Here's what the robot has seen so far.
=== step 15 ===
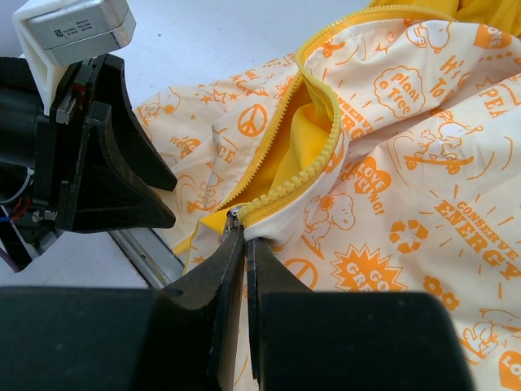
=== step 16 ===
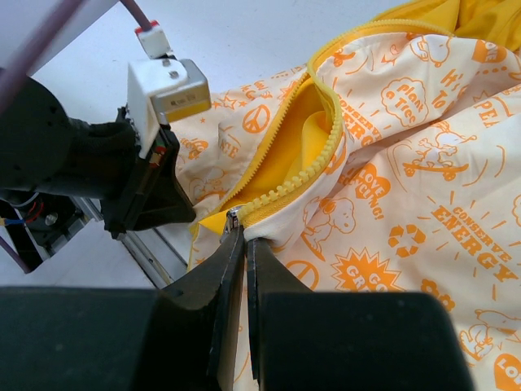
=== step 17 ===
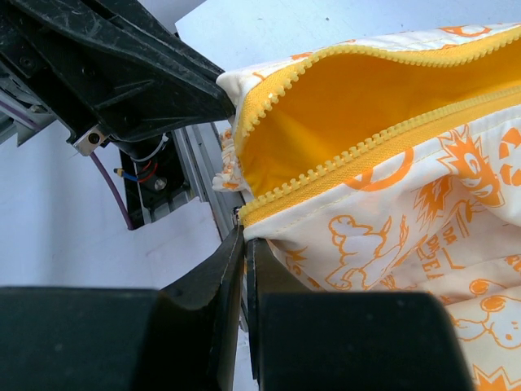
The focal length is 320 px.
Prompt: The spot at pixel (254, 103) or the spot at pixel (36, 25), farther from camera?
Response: spot at pixel (36, 25)

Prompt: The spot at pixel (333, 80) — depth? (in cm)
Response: 12.9

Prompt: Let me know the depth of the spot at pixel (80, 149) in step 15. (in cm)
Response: 19.7

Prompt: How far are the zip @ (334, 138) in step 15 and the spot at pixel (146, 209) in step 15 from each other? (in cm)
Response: 16.9

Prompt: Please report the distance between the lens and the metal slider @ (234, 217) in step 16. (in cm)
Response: 13.5

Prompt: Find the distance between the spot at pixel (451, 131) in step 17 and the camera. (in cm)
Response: 12.8

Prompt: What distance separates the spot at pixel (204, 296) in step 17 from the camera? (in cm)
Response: 7.1

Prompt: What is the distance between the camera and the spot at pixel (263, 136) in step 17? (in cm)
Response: 13.4

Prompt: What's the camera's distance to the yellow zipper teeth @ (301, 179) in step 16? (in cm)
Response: 13.2

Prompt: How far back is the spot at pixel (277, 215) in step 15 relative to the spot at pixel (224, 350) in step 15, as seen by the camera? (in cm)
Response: 6.7

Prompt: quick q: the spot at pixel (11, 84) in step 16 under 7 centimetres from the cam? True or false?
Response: false

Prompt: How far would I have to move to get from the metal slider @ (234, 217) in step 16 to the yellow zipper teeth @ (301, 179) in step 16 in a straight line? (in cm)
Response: 3.3

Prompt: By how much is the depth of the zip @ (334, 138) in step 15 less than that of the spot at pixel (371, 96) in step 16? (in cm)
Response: 12.8

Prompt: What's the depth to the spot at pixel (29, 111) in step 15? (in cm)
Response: 19.1

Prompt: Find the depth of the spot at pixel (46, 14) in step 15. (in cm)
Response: 15.3

